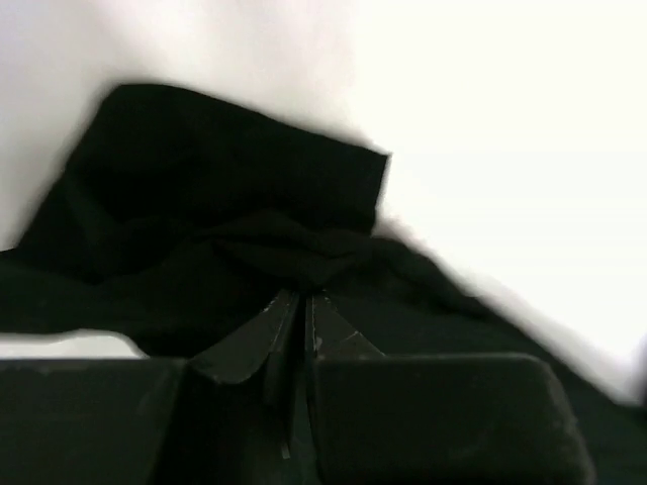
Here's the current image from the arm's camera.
| measured fingertip distance to the cloth at [192, 206] (mm) | 57 |
